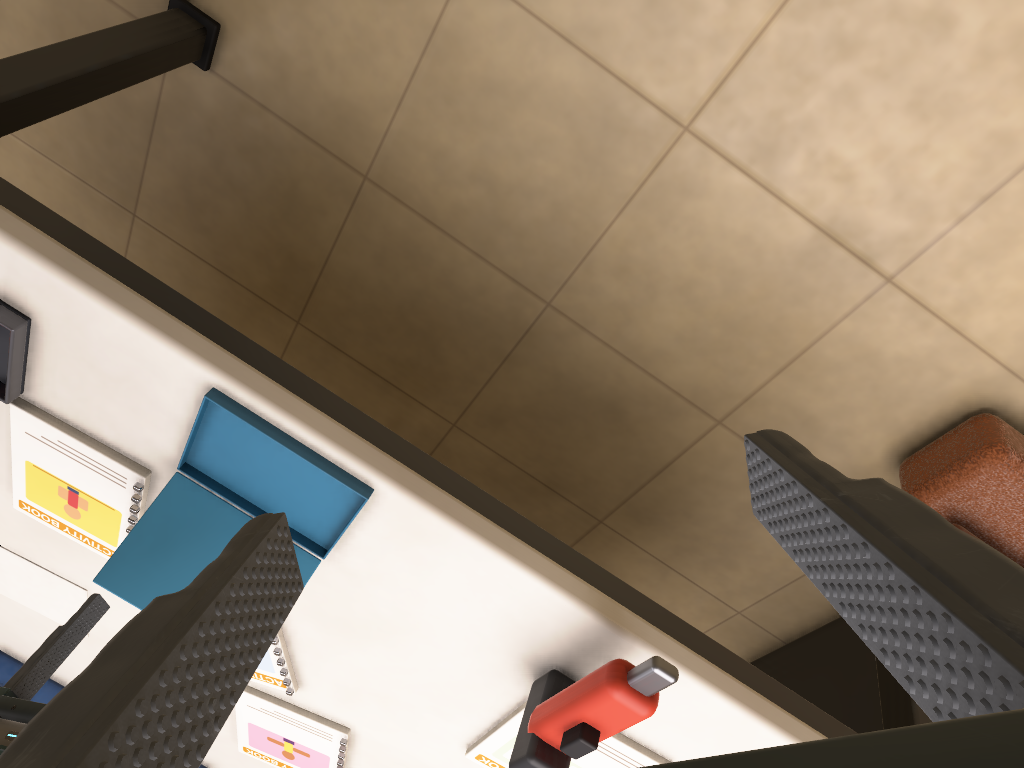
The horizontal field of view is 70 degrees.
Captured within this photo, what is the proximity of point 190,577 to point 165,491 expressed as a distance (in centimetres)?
11.2

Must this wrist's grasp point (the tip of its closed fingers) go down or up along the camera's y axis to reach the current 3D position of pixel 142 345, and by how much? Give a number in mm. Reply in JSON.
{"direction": "up", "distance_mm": 80}

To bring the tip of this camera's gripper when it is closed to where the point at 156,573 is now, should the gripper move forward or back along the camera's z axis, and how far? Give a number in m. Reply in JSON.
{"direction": "forward", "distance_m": 0.686}

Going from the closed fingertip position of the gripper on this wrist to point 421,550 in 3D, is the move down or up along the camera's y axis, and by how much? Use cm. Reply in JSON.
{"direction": "down", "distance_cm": 17.1}

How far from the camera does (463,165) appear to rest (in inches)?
54.88

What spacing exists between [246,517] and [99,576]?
176 mm

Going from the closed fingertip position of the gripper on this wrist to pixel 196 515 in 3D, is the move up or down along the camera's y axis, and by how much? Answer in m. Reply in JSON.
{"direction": "down", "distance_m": 0.130}

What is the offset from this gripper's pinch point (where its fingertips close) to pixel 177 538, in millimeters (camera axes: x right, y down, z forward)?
(-418, 156, 701)

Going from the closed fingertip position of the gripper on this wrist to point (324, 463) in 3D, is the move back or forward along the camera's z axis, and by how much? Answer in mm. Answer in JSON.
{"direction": "forward", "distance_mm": 644}

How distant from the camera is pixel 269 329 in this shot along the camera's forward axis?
1.80 metres

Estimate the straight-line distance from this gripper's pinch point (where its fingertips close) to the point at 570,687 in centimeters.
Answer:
74.9

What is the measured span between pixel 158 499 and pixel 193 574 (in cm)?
10.3

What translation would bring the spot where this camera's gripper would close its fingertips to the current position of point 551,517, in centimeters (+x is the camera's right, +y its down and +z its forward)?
(10.1, 31.3, 169.9)

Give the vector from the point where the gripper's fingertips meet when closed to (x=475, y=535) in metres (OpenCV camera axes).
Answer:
(-0.046, 0.145, 0.666)

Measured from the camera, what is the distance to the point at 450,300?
1.59 metres

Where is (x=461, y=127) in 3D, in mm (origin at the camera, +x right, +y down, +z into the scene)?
(-94, -476, 1351)

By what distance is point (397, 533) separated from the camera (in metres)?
0.90

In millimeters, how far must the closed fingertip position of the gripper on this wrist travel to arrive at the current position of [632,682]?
671

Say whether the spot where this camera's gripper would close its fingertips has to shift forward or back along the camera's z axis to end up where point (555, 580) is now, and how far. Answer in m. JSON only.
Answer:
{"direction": "forward", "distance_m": 0.684}

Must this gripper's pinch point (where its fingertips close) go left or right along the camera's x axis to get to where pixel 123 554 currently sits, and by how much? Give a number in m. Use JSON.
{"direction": "left", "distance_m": 0.475}
